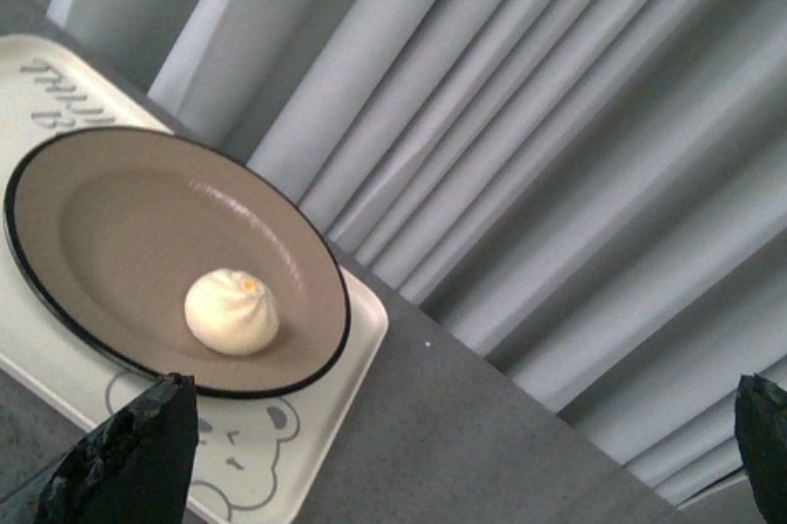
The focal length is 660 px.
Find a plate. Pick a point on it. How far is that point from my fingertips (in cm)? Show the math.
Where the fingertips would meet: pixel (451, 394), depth ≈ 10.0 cm
Plate: pixel (120, 213), depth ≈ 42.6 cm
Forward = object depth - fingertip depth = 42.6 - 10.0 = 32.6 cm
Right of the fingertips ≈ -18.8 cm
Down from the fingertips ≈ -4.3 cm
Distance = sqrt(forward^2 + right^2 + down^2) = sqrt(32.6^2 + (-18.8)^2 + (-4.3)^2) = 37.9 cm
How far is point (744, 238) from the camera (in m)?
0.536
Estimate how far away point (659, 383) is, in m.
0.644
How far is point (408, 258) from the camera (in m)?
0.618
